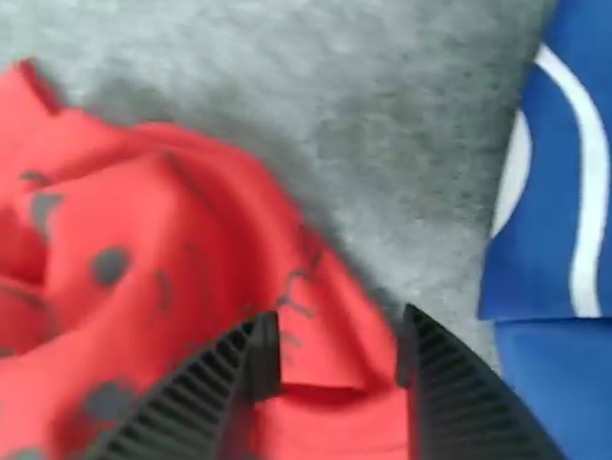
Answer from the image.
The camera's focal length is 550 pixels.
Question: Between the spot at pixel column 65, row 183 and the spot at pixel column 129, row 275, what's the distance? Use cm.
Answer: Looks like 3.5 cm.

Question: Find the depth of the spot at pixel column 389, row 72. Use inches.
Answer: 6.2 in.

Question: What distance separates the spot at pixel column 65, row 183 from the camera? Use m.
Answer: Depth: 0.140 m.

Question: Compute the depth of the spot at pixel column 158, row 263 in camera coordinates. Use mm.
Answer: Close to 124 mm.

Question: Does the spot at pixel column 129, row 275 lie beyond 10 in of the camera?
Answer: No

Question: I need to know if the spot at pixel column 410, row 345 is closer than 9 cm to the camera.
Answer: No

